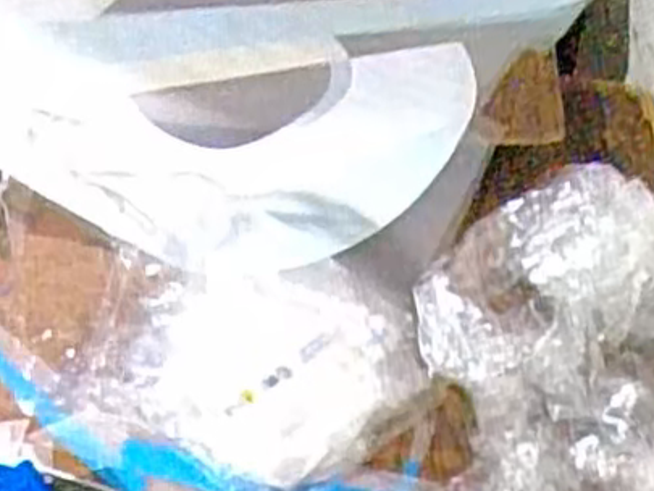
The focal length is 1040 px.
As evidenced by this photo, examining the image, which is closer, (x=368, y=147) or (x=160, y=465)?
(x=160, y=465)

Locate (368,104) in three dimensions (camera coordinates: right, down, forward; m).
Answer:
(0.032, -0.110, 0.822)

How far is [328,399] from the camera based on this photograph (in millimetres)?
674

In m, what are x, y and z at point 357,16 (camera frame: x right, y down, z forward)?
(0.025, -0.197, 0.905)

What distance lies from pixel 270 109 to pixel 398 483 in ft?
1.019

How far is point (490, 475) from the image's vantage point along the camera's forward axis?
0.619 meters

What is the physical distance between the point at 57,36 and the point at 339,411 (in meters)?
0.458

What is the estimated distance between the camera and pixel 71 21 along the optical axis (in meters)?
0.883

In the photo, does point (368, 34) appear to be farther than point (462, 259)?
Yes

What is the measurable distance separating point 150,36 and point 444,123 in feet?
0.871

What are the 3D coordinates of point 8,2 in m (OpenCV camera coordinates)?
(-0.305, -0.234, 0.973)

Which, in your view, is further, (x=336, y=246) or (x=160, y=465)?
(x=336, y=246)

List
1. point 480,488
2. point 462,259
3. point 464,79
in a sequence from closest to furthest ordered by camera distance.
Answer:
point 480,488 < point 462,259 < point 464,79

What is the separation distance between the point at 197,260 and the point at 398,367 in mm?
173

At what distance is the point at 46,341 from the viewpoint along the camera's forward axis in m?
0.658

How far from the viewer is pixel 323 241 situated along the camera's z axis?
76.0 centimetres

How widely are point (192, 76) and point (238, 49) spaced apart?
5.0 cm

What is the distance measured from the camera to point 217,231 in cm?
75.5

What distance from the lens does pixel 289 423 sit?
2.148ft

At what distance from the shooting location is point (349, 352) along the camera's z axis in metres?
0.700

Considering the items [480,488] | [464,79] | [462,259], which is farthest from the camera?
[464,79]

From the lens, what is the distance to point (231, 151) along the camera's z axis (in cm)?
79.0

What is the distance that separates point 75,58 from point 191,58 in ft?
0.439
